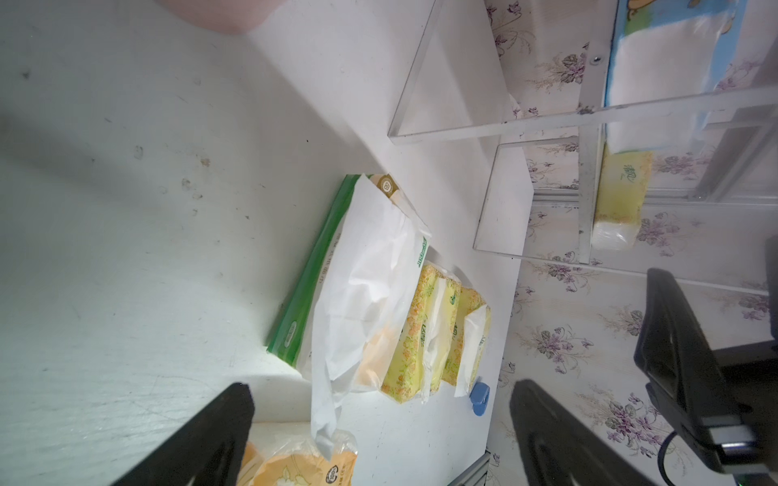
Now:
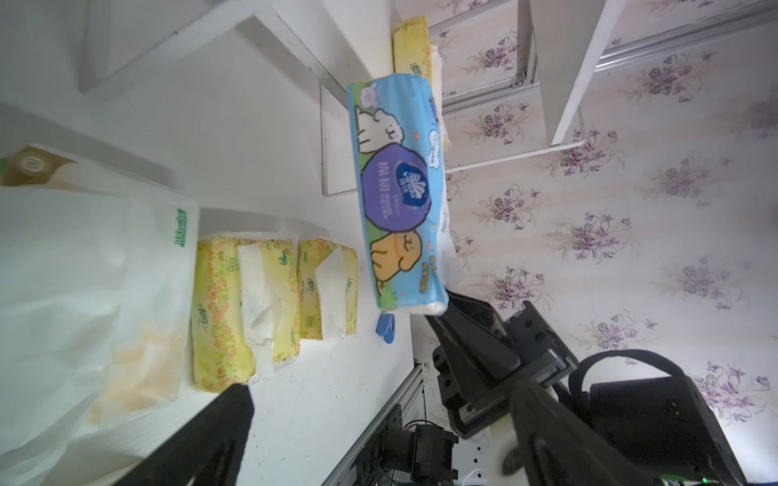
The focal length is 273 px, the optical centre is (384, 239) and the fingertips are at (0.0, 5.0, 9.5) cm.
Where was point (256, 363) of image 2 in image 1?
[423, 384]
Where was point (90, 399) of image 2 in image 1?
[359, 363]
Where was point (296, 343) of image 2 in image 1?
[439, 379]
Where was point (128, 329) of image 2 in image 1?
[382, 318]
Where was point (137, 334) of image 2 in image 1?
[383, 325]
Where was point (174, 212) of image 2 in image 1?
[422, 238]
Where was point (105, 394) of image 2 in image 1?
[361, 363]
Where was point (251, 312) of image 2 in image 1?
[428, 336]
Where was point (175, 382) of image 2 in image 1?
[382, 373]
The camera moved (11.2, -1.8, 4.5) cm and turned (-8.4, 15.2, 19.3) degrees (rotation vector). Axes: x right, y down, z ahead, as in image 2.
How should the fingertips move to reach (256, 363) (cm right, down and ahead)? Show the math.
Match in image 1: (423, 384)
Lens distortion: small
Without the rotation = (423, 384) rotated by (8.4, -15.2, -19.3) degrees = (387, 327)
Shift in x = 387 - 256 = 131 px
Pixels from centre = 387 - 384 = 3 px
Depth = (focal length * move right - pixels from centre * move ahead) / shift = (273 * 11.2 - 3 * 4.5) / 131 = (3057.6 - 13.5) / 131 = 3044.1 / 131 = 23.2 cm
Right of the camera ≈ -10.9 cm
Down from the camera ≈ 9.9 cm
Offset = (right, down, depth) - fingertips = (-10.9, 9.9, 23.2) - (0.0, 5.0, 9.5) = (-10.9, 4.9, 13.7) cm
Would closing now pinch that exact spot? no
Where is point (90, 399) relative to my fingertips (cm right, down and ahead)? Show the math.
Match in image 1: (359, 363)
Lens distortion: small
Without the rotation = (359, 363) rotated by (8.4, -15.2, -19.3) degrees = (324, 335)
Shift in x = 324 - 90 = 234 px
Pixels from centre = 324 - 384 = -60 px
Depth = (focal length * move right - pixels from centre * move ahead) / shift = (273 * 11.2 - (-60) * 4.5) / 234 = (3057.6 - (-270)) / 234 = 3327.6 / 234 = 14.2 cm
Right of the camera ≈ -15.3 cm
Down from the camera ≈ 7.8 cm
Offset = (right, down, depth) - fingertips = (-15.3, 7.8, 14.2) - (0.0, 5.0, 9.5) = (-15.3, 2.8, 4.7) cm
Would closing now pinch that exact spot? no
